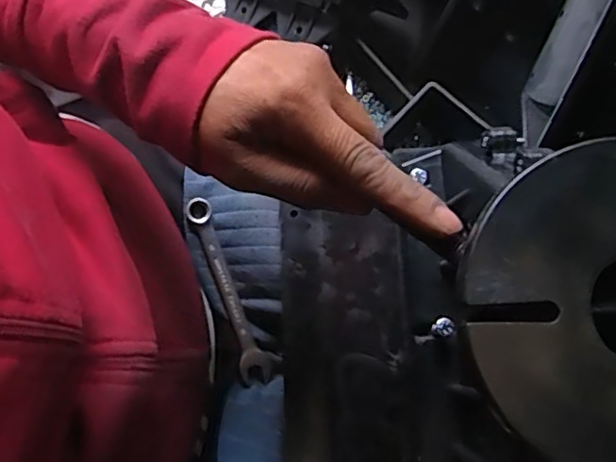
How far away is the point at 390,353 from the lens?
379 millimetres

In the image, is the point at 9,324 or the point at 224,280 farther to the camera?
the point at 224,280

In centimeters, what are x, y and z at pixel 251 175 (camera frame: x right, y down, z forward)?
(-2.5, -2.4, 26.1)

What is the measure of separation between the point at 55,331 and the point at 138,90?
0.369 feet

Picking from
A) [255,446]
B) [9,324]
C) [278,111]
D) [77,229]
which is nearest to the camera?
[9,324]

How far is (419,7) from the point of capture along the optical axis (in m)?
0.86

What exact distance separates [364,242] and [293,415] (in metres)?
0.12

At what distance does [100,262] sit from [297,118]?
4.98 inches

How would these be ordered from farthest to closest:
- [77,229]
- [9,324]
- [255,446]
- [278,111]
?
[255,446]
[77,229]
[278,111]
[9,324]

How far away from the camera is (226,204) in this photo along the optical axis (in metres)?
0.42

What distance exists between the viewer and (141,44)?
26.5 centimetres

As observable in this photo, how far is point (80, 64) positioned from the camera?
0.28m

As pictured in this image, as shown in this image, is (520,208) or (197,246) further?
(197,246)

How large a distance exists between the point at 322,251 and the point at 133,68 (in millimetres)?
190

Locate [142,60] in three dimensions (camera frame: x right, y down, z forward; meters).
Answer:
(-0.073, -0.075, 0.263)

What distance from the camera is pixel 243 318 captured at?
1.382ft

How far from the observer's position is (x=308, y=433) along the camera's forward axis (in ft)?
1.27

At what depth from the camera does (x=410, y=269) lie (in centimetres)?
34.0

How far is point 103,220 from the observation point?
0.30 meters

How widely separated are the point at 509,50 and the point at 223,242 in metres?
0.70

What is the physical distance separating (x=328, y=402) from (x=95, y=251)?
18.5cm

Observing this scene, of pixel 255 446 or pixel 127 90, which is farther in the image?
pixel 255 446

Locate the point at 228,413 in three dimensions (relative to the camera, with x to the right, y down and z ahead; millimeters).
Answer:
(-53, 123, 400)
